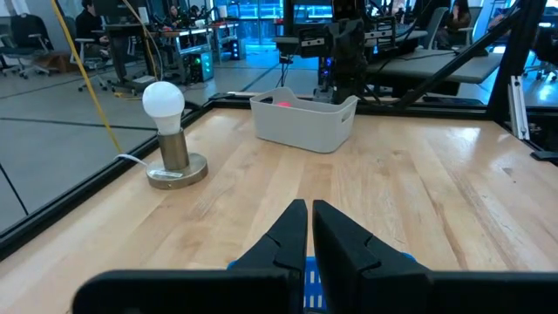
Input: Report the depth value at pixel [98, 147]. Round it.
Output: 101 inches
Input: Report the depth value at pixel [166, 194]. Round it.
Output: 17 inches
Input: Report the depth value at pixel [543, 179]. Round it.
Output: 18 inches
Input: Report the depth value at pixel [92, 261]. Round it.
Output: 12 inches
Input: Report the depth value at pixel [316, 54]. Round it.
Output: 23 inches
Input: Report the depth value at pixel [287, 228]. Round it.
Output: 3 inches
